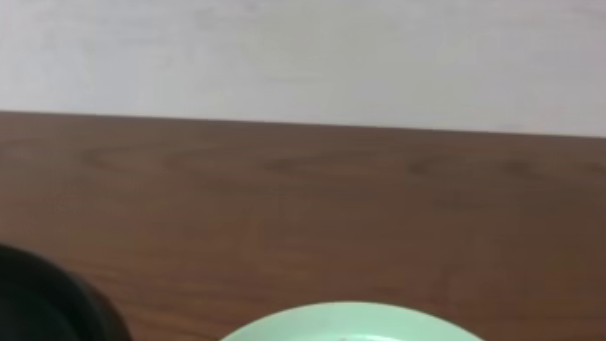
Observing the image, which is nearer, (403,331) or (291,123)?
(403,331)

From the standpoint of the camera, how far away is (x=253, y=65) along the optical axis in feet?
2.000

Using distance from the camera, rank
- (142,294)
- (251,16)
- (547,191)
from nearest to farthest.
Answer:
(142,294)
(547,191)
(251,16)

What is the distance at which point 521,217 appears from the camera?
45.3 cm

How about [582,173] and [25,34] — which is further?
[25,34]

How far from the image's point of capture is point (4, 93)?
681 mm

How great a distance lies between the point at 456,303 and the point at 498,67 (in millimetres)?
292

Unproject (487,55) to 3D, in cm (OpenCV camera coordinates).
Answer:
(18.3, -11.4, 56.2)

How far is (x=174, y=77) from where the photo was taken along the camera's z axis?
2.075 feet

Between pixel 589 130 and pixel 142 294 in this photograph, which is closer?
pixel 142 294

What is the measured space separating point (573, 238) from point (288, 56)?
329 millimetres

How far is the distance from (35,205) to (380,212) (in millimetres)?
296

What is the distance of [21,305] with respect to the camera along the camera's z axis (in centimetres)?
36.4

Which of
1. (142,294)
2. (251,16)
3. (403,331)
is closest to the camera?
(403,331)

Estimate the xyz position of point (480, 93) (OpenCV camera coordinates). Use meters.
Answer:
(0.182, -0.078, 0.581)

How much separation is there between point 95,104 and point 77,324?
379mm

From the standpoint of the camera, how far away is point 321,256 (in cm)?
41.5

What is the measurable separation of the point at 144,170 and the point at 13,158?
0.145 metres

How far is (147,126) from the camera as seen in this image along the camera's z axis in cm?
63.9

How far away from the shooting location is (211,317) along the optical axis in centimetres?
36.1

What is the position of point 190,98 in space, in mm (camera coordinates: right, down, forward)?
(-125, -80, 641)

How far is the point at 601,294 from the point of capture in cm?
36.7

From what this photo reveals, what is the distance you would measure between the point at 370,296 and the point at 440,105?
28.5cm
